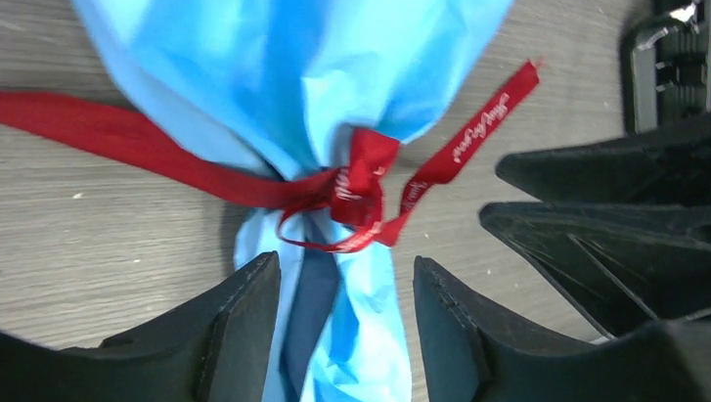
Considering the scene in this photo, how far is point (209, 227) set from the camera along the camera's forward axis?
9.71 inches

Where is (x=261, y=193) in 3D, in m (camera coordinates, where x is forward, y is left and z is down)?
(0.201, 0.045, -0.004)

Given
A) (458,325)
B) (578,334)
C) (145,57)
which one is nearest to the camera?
(458,325)

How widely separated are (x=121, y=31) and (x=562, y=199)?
202 mm

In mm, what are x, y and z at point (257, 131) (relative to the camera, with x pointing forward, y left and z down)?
(176, 41, -29)

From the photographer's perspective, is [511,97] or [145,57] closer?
[145,57]

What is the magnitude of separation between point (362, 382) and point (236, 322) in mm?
205

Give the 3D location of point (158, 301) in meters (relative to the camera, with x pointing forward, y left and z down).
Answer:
(0.241, 0.114, 0.058)

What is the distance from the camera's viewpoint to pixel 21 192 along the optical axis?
0.20 m

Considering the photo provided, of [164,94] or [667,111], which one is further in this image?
[667,111]

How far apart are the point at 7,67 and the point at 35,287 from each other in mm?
105

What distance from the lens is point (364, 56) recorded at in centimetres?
16.1

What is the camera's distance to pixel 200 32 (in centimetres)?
16.4

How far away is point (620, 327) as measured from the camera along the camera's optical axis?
0.18 meters

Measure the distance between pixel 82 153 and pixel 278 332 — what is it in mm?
132

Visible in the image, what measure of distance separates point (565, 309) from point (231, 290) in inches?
19.07

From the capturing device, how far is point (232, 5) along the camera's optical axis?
167 mm

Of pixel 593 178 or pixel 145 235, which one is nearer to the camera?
pixel 593 178

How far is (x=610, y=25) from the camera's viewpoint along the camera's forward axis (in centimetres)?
40.2

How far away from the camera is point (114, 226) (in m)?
0.22

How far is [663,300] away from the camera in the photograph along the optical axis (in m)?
0.17

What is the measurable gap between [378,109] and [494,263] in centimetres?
25.8

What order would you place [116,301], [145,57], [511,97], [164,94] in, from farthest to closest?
[511,97] > [116,301] > [164,94] > [145,57]
